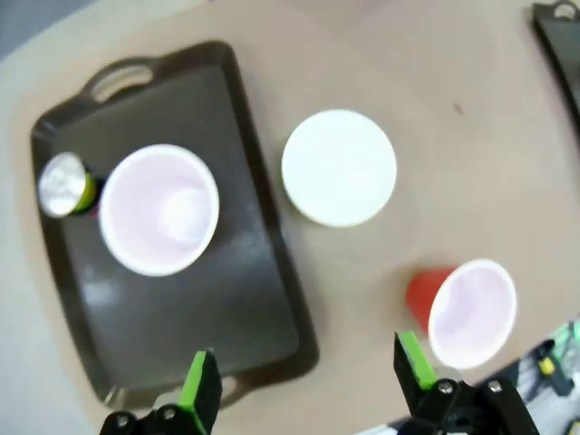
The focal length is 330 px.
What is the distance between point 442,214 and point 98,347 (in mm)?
467

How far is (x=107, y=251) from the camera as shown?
34.1 centimetres

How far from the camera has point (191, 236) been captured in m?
0.348

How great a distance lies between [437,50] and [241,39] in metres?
0.279

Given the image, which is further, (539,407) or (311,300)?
(539,407)

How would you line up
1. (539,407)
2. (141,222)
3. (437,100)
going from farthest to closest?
(539,407) > (437,100) > (141,222)

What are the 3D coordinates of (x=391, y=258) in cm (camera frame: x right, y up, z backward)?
(13.3, -4.1, -38.4)

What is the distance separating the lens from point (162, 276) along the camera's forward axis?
34.9 cm

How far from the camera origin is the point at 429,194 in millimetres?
392

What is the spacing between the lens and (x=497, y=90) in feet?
1.319

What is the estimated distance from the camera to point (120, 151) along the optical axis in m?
0.341

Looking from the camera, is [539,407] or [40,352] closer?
[40,352]

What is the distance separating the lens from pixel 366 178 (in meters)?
0.321

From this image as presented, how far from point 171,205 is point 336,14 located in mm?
327

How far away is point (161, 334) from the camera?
0.349 meters

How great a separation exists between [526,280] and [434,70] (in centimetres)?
34.5

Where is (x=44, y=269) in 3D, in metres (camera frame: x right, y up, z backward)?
(-0.300, -0.057, -0.336)

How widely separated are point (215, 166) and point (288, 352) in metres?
0.230

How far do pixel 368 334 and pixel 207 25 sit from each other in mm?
434

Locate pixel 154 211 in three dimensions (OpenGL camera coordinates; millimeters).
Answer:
(-139, 14, -338)

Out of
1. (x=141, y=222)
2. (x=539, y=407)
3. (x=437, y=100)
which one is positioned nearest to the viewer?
(x=141, y=222)

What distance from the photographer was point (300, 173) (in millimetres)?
314

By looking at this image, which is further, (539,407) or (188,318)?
(539,407)
